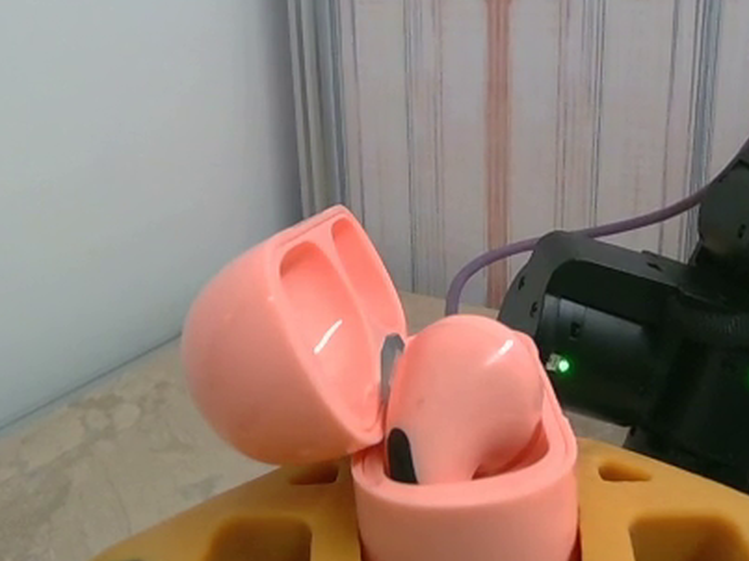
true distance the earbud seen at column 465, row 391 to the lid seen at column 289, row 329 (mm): 17
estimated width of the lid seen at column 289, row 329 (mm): 21
